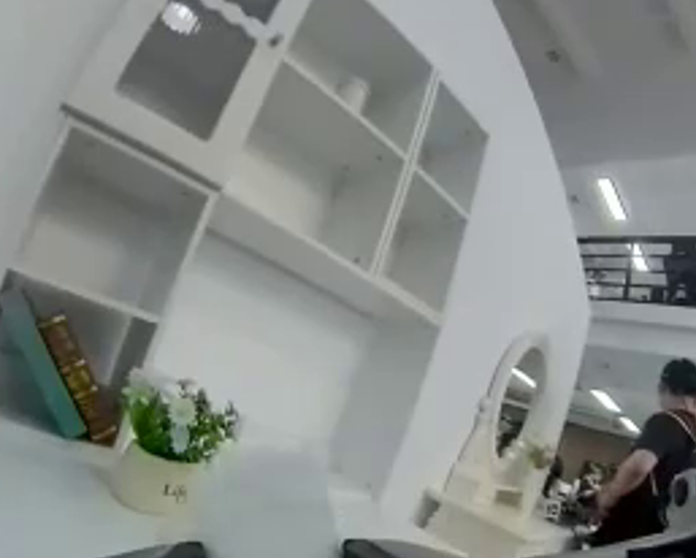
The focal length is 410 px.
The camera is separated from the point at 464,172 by 1.26 metres.
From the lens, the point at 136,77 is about 0.59 metres away.
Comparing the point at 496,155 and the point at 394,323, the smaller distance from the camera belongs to the point at 394,323.
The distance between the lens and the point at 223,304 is 0.94 metres.
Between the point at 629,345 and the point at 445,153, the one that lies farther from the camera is the point at 629,345.
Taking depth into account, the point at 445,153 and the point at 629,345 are 5.05 metres apart.
